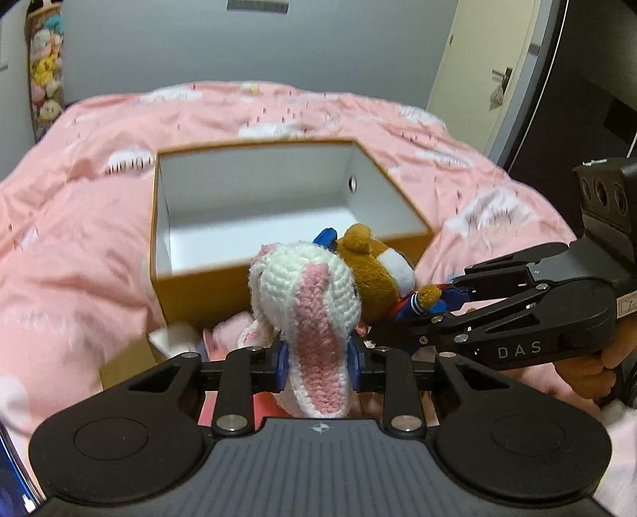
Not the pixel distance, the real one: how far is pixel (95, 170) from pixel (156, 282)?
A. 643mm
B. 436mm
B. 436mm

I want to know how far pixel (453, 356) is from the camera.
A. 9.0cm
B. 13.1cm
A. 9.0cm

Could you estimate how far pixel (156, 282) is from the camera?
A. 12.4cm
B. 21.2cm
B. 21.2cm

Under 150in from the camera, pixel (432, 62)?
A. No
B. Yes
B. Yes

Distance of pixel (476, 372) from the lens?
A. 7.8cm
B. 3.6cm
A. 7.8cm

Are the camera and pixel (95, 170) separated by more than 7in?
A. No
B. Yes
B. Yes

